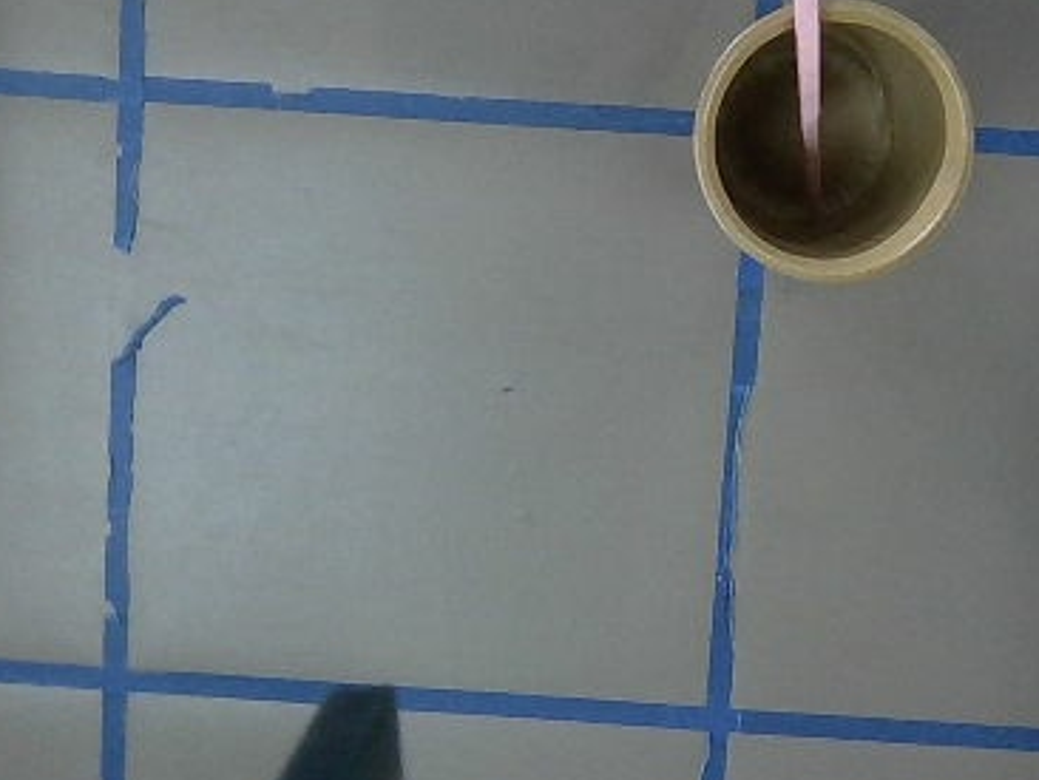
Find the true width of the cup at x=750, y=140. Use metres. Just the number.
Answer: 0.081
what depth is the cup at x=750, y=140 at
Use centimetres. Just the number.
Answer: 49.8
